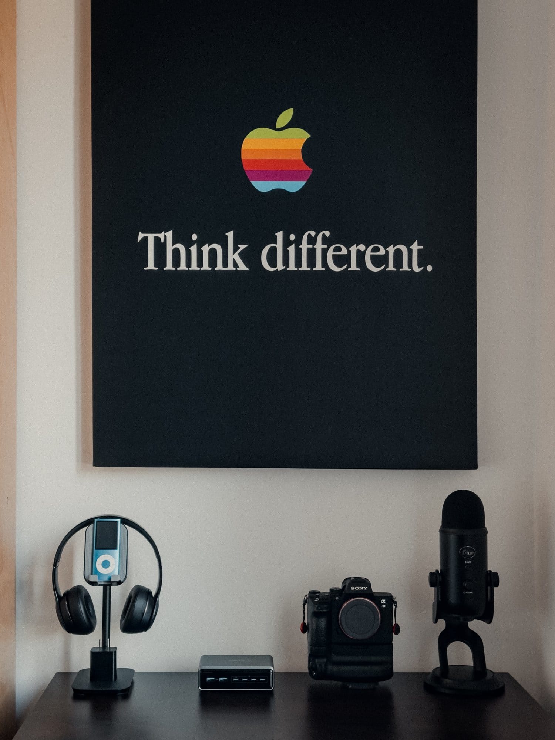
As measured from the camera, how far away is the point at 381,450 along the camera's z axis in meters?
1.55

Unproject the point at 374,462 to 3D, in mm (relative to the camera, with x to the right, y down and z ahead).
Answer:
(222, 210, 1553)

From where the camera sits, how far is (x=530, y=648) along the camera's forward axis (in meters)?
1.57

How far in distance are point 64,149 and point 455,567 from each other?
1.28 m

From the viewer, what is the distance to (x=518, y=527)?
5.19 ft

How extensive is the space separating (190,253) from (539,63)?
3.05 ft

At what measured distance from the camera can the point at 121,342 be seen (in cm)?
157

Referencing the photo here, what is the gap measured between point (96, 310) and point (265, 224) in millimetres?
436

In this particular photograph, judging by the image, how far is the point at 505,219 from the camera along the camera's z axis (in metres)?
1.60

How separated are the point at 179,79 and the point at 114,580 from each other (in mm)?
1133

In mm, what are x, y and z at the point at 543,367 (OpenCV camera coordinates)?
(604, -5, 1547)

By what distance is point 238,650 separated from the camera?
157 centimetres

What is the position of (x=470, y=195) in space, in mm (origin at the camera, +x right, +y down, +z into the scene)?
(444, -402, 1568)

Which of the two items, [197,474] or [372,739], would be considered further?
[197,474]

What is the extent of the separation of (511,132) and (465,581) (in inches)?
40.3

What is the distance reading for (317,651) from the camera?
142 centimetres

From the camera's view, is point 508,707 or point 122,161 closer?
point 508,707

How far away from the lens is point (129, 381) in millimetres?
1563

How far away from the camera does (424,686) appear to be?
1.42 meters

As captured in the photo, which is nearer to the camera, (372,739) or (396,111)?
(372,739)

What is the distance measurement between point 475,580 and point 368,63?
1168 mm
